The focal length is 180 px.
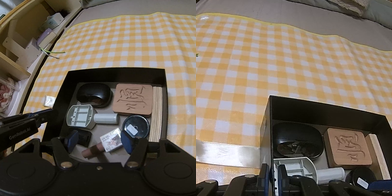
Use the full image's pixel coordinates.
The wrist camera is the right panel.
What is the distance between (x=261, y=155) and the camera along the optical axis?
0.212 metres

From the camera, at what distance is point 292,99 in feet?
0.750

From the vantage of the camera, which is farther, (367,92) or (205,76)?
(367,92)

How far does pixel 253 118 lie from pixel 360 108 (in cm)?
23.1

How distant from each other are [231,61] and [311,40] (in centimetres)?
26.4

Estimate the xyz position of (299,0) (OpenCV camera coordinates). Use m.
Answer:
(0.036, -0.461, 0.760)

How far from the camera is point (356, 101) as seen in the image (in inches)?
15.05

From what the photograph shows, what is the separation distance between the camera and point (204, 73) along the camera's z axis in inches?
11.86

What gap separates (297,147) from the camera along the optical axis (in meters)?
0.227

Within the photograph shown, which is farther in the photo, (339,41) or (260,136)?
(339,41)

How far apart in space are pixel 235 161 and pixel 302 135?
0.094 metres

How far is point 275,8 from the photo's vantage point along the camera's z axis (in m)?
0.635

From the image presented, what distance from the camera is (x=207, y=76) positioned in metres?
0.300

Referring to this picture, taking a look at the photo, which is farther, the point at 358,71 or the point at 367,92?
the point at 358,71

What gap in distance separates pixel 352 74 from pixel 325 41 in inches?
6.11

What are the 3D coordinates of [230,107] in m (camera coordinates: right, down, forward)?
(-0.098, 0.013, 0.268)

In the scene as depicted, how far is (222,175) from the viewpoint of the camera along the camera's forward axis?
19.1 centimetres
